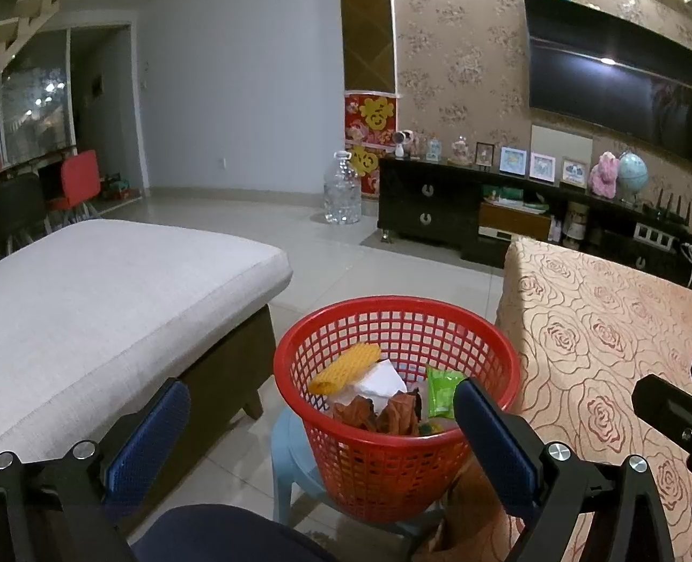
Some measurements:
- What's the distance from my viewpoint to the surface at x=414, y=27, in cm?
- About 149.4 cm from the camera.
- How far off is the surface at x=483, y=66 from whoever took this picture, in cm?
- Close to 145.2 cm.
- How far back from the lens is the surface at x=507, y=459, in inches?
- About 2.8 in.
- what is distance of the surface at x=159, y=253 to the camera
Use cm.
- Maybe 53.1 cm.
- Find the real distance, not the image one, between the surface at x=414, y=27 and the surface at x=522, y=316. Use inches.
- 73.6 in
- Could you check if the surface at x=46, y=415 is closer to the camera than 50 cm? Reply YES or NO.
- YES
